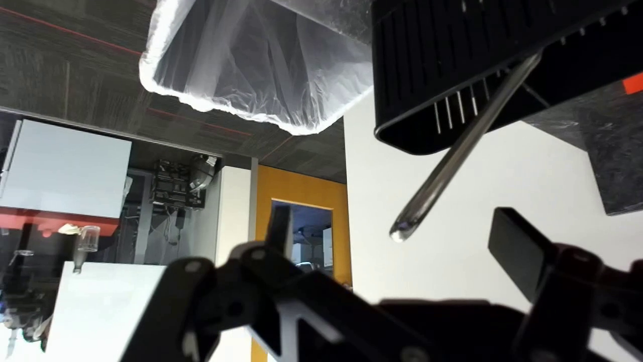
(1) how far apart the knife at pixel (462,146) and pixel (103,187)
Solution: 248.7 cm
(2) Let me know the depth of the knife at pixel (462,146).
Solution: 17.7 cm
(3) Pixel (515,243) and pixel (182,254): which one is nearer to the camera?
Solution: Pixel (515,243)
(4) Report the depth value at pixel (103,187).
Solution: 223.1 cm
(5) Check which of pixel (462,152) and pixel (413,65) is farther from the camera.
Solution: Pixel (413,65)
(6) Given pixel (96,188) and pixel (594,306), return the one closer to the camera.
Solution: Pixel (594,306)
